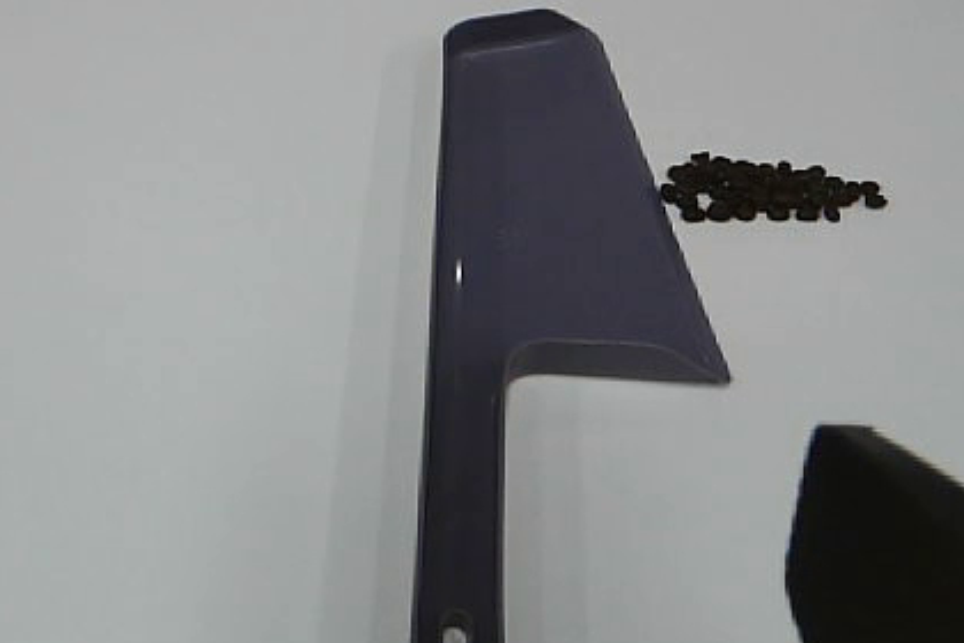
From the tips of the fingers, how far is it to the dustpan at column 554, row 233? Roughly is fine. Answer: 14 in
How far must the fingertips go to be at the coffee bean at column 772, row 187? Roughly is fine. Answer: 17 in
